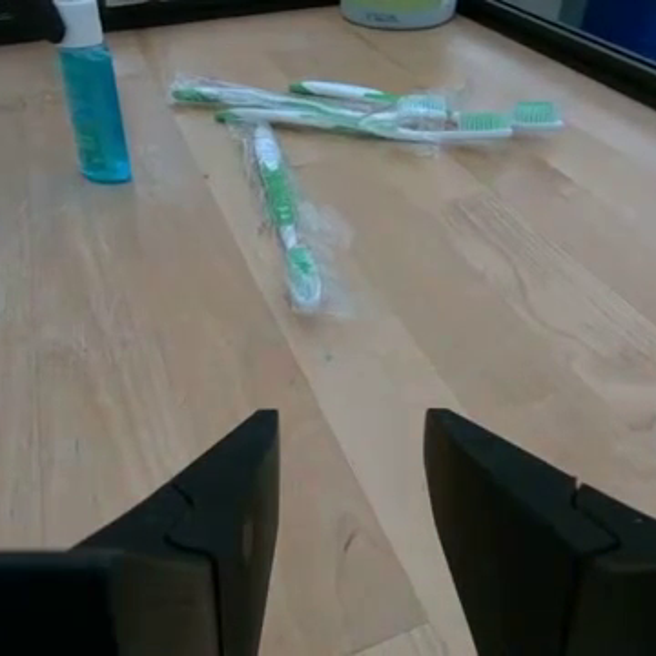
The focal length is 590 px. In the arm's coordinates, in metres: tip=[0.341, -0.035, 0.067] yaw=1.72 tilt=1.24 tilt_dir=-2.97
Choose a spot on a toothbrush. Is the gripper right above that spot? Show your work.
Toothbrush: at (281, 203)
Going straight down, the gripper lands at: (348, 611)
Offset right in the picture ≈ -0.021 m
Offset up in the picture ≈ 0.198 m
Picture right, in the arm's axes = (cos(yaw), sin(yaw)) = (cos(1.72), sin(1.72)) = (-0.149, 0.989)
Picture up, in the arm's axes = (-sin(yaw), cos(yaw)) = (-0.989, -0.149)
Move = offset right × picture right + offset up × picture up = -0.021 × (-0.149, 0.989) + 0.198 × (-0.989, -0.149) = (-0.193, -0.050) m
Goal = tip + move = (0.341, -0.035) + (-0.193, -0.050) = (0.148, -0.085) m
Distance to move = √((-0.193)² + (-0.050)²) = 0.199 m
Lined up (within 0.02 m)? 0.199 ≥ 0.02, so no
